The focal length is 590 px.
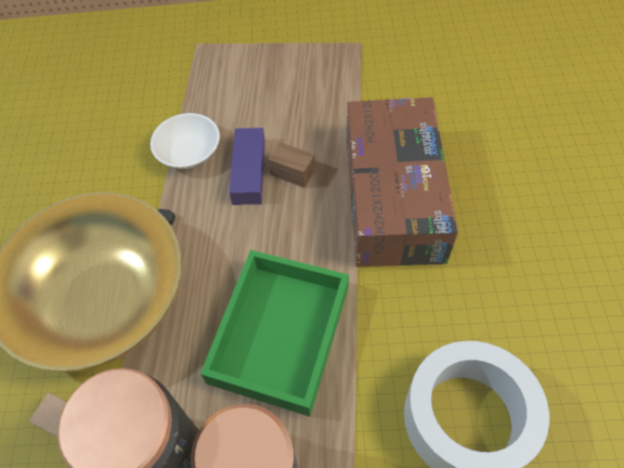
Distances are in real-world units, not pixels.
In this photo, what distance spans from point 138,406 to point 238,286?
19.3cm

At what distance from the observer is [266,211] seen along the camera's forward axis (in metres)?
0.654

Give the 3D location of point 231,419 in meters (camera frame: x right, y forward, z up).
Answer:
(-0.059, 0.426, -0.135)

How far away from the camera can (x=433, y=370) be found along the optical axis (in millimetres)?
509

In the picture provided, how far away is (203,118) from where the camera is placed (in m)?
0.698

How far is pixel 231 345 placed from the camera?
0.569 metres

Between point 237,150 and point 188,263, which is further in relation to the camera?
point 237,150

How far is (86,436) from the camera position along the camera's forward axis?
0.386m

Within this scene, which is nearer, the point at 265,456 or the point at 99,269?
the point at 265,456

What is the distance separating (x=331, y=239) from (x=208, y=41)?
0.365 m

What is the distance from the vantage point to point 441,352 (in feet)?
1.697

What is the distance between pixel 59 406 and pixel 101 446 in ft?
0.544

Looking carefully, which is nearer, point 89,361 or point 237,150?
point 89,361

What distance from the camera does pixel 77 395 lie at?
0.401m

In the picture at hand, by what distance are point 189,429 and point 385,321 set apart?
22.5 cm

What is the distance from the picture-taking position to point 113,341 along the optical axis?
56.9cm

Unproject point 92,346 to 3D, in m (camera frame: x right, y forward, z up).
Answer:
(-0.217, 0.566, -0.111)

